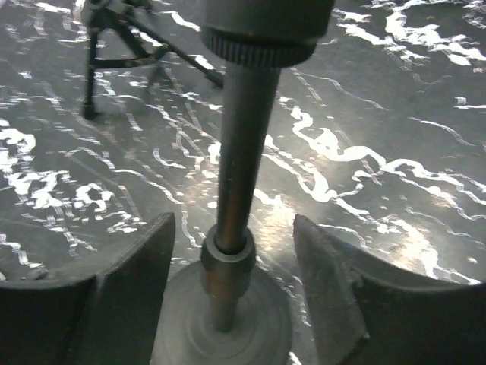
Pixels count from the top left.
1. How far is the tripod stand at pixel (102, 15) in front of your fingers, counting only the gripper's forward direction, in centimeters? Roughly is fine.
19 cm along the approach axis.
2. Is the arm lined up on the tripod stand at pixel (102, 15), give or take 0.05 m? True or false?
False
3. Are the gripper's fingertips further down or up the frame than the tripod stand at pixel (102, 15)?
In the frame, the gripper's fingertips appear further down.
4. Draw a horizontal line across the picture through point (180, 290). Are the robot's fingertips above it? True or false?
True.
